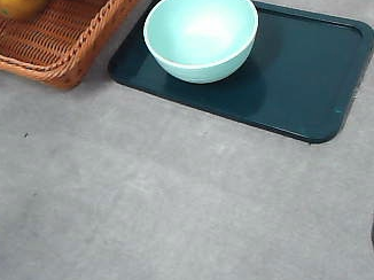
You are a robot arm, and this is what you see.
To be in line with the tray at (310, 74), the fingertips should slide 13.4 cm right.
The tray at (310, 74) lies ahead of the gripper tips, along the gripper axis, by 41.2 cm.
